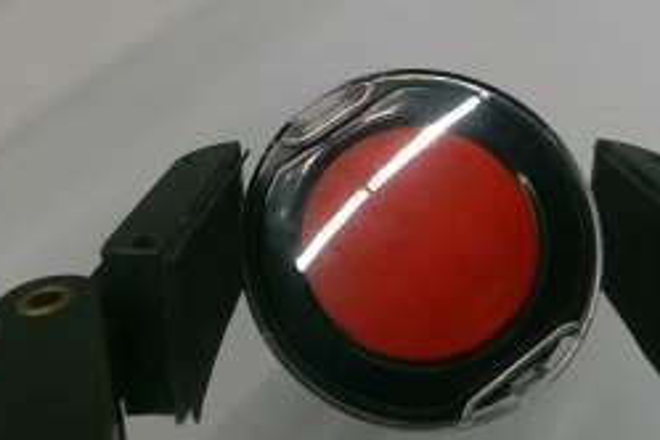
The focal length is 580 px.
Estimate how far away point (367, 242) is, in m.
0.079
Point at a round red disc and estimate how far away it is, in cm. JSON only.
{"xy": [420, 239], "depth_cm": 7.9}
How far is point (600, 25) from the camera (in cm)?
21.3
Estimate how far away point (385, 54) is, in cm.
20.6
